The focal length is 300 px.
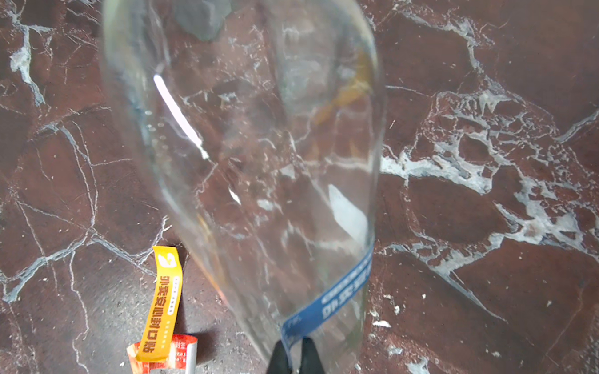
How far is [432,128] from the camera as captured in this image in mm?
248

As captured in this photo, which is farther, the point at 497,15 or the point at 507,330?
the point at 497,15

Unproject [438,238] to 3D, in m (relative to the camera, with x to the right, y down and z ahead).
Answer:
(0.104, 0.036, 0.230)

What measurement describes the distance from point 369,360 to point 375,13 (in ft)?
0.886

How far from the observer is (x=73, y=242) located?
241 millimetres

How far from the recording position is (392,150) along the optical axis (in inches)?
9.68

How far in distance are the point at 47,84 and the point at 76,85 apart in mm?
29

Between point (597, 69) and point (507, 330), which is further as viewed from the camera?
point (597, 69)

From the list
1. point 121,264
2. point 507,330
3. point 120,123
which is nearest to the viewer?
point 507,330

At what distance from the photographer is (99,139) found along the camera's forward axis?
0.260 m

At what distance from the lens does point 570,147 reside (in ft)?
0.787

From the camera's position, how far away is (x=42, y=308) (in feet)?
0.758

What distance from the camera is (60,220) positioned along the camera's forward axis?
246 millimetres

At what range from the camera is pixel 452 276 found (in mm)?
223

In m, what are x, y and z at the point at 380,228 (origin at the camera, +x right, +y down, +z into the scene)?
(0.062, 0.029, 0.233)

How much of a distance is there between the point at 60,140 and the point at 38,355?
0.164 meters

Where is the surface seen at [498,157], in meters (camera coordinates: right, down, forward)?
(0.157, -0.022, 0.241)

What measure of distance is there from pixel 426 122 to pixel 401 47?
0.225 feet

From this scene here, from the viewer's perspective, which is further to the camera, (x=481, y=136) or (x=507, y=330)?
(x=481, y=136)

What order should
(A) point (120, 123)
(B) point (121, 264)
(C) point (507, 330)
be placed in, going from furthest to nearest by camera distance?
(A) point (120, 123), (B) point (121, 264), (C) point (507, 330)

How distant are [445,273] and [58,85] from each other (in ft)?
1.204

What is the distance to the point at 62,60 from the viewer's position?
0.280 m

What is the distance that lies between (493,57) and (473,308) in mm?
193
